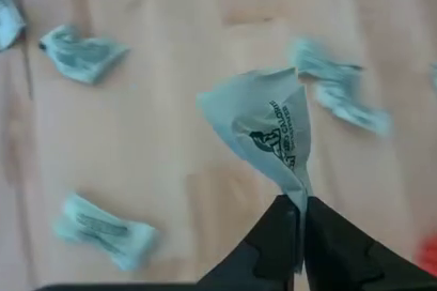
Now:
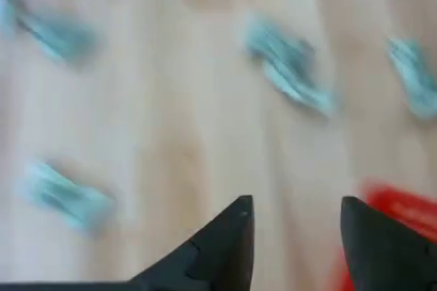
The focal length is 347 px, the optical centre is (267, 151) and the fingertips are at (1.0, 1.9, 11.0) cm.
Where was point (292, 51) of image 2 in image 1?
[341, 73]
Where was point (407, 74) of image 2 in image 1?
out of view
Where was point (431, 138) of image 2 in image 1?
out of view
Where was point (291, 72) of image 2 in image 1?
[343, 93]
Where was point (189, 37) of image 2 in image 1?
[229, 55]
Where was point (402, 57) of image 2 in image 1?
out of view
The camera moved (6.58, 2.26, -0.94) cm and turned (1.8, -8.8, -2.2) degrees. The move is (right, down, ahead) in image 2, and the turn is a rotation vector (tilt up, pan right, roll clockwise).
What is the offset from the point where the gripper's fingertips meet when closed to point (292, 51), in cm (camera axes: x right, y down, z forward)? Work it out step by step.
Same point in image 1: (341, 73)
Lens distortion: small
Without the rotation = (341, 73) rotated by (-1.8, 8.8, 2.2) degrees = (401, 85)
Shift in x = 401 - 292 = 109 px
Pixels from centre = 401 - 267 = 134 px
Depth = (focal length * move right - pixels from centre * move ahead) / shift = (347 * 6.58 - 134 * (-0.94)) / 109 = (2283.26 - (-125.96)) / 109 = 2409.22 / 109 = 22.1 cm
Right of the camera = (x - centre x) * depth / focal length = (292 - 267) * 22.1 / 347 = 1.6 cm
Down from the camera = (y - centre y) * depth / focal length = (51 - 151) * 22.1 / 347 = -6.4 cm
Offset = (right, down, depth) - fingertips = (1.6, -6.4, 22.1) - (1.0, 1.9, 11.0) = (0.6, -8.3, 11.1) cm
Would the fingertips close on that exact spot? no
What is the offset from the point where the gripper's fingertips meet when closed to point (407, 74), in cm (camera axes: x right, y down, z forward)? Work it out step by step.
Same point in image 1: out of view, so can't triangulate
Depth ≈ 20.8 cm
Right of the camera = (x - centre x) * depth / focal length = (407 - 267) * 20.8 / 347 = 8.4 cm
Down from the camera = (y - centre y) * depth / focal length = (74 - 151) * 20.8 / 347 = -4.6 cm
Offset = (right, down, depth) - fingertips = (8.4, -4.6, 20.8) - (1.0, 1.9, 11.0) = (7.4, -6.5, 9.8) cm
Would the fingertips close on that exact spot? no
